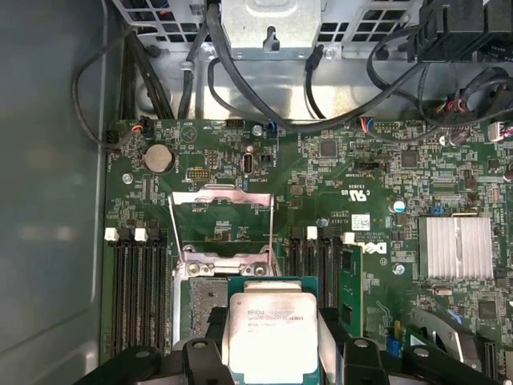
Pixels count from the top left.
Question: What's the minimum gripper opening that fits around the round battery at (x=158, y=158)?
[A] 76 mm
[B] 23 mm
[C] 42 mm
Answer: B

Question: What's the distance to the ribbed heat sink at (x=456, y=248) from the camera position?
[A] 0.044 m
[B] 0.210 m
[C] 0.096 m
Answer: B

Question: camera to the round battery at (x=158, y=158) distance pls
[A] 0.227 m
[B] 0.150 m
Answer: A

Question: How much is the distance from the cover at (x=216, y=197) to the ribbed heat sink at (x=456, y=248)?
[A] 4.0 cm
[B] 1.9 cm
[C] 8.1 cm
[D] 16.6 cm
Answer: D

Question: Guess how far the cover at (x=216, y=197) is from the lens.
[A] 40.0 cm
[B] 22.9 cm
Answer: B

